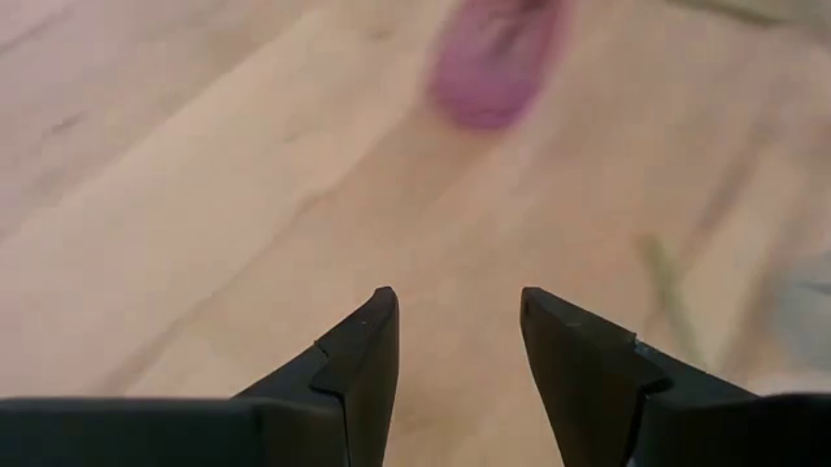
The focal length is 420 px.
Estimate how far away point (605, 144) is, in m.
0.278
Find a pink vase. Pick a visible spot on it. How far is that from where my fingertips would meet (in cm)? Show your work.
Where the fingertips would meet: pixel (457, 312), depth ≈ 11.0 cm
Pink vase: pixel (503, 38), depth ≈ 28.8 cm
Ahead = object depth − fingertip depth = 28.8 − 11.0 = 17.8 cm
Right of the fingertips ≈ 4.8 cm
Down from the fingertips ≈ -15.7 cm
Distance = √(ahead² + right² + down²) = √(17.8² + 4.8² + (-15.7)²) = 24.2 cm
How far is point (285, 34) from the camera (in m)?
0.261
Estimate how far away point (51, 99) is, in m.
0.224
